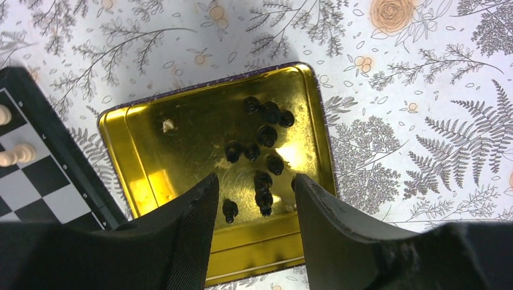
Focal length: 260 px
Input: Relative distance to fingertips: is the gold tin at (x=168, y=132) or the board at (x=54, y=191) closer?
Output: the gold tin
